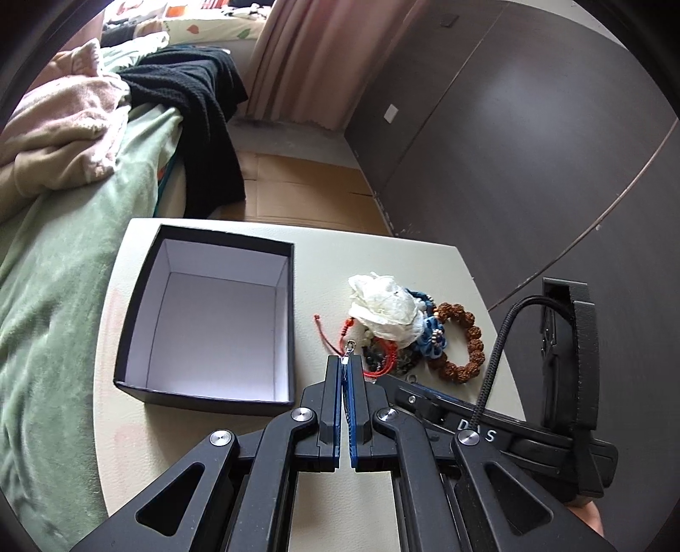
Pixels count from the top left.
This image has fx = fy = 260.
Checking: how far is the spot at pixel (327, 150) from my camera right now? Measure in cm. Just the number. 130
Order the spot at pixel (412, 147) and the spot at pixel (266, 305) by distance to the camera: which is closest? spot at pixel (266, 305)
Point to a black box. (204, 319)
